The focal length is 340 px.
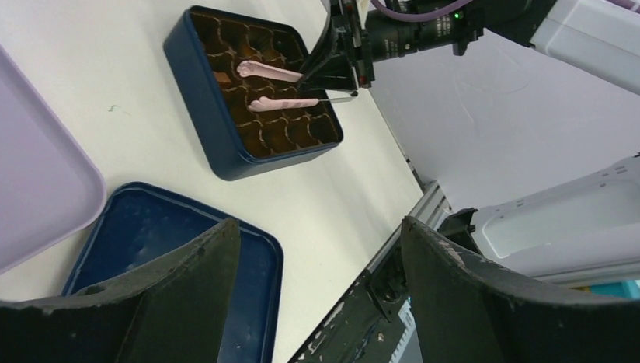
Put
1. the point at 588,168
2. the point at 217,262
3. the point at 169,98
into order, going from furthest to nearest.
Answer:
the point at 588,168 > the point at 169,98 > the point at 217,262

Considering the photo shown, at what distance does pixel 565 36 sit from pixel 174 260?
38.3 cm

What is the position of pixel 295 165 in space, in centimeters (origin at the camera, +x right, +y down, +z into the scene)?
(-3.4, -2.3, 46.8)

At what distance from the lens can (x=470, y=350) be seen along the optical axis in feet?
0.26

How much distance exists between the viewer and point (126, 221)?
287 mm

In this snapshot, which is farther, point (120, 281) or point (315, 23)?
point (315, 23)

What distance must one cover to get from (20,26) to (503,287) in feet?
1.29

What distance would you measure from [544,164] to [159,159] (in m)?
0.69

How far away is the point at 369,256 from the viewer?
512 millimetres

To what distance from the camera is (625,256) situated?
632mm

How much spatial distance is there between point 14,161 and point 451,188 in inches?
29.82

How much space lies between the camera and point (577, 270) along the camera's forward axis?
0.68m

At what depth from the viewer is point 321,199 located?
0.48 m

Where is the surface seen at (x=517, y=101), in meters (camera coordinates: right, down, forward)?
(0.388, -0.157, 0.650)

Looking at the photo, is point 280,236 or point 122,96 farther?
point 280,236

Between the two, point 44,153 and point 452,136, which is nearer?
point 44,153

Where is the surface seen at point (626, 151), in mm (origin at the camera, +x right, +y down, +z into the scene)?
(547, -53, 587)

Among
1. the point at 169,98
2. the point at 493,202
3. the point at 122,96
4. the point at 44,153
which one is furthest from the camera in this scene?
the point at 493,202

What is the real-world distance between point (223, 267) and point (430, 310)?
0.07 meters

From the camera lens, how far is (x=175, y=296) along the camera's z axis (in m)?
0.08

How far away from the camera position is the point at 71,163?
0.900 feet

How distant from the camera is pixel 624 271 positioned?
0.63m
